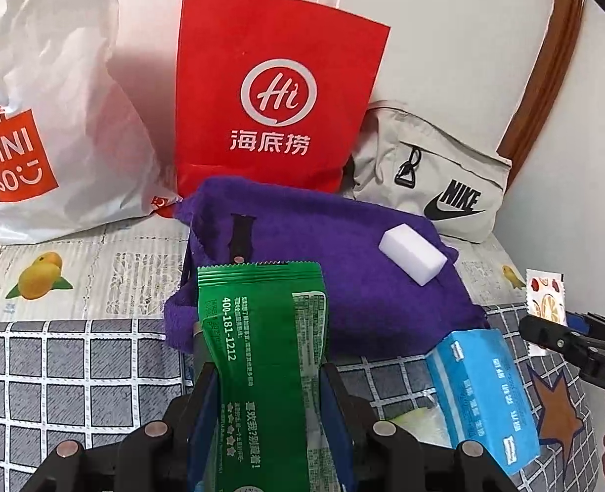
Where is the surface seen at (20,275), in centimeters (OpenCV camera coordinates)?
(-31.0, 1.8, 22.7)

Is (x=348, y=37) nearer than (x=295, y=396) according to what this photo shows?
No

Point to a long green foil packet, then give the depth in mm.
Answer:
(269,395), 106 mm

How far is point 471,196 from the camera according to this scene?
0.456 meters

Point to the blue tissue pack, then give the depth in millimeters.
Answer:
(485,395), 217 millimeters

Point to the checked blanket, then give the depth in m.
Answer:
(27, 395), 0.148 m

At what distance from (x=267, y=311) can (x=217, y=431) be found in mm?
52

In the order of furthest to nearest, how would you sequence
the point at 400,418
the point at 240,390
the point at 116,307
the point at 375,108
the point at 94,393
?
the point at 375,108, the point at 116,307, the point at 400,418, the point at 94,393, the point at 240,390

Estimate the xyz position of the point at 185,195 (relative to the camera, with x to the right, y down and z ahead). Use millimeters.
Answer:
(-156, -72, 386)

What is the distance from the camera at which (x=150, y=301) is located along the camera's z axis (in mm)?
261

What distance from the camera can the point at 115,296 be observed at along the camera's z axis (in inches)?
9.93

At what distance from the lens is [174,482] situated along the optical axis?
0.172ft

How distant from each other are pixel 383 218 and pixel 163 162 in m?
0.313

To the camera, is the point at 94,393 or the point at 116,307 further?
the point at 116,307

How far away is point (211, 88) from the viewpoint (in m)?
0.292

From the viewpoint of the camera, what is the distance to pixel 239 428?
3.89 inches

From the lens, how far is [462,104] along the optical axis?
53.0cm

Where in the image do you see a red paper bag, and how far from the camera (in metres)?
(279, 94), 0.316 metres

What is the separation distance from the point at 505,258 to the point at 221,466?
0.648 metres

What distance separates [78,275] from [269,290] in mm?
256

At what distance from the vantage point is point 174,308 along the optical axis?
0.670 feet

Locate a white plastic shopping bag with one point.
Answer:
(37, 99)
